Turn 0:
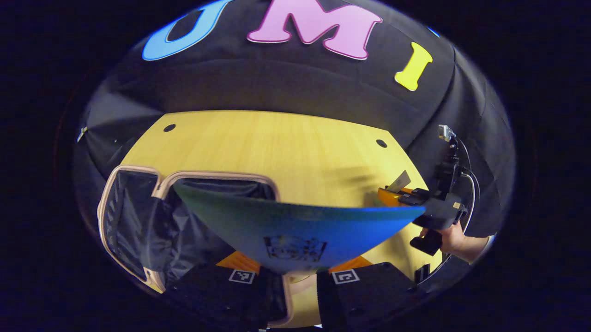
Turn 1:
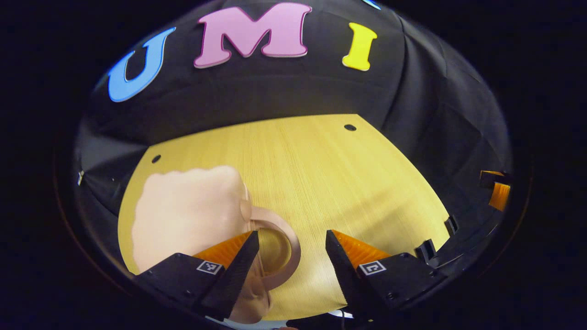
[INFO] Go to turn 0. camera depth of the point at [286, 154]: 41 centimetres
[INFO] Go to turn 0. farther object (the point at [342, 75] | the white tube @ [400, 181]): The point at [342, 75]
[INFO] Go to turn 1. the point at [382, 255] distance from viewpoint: 7 centimetres
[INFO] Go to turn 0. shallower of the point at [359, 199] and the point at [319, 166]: The point at [359, 199]
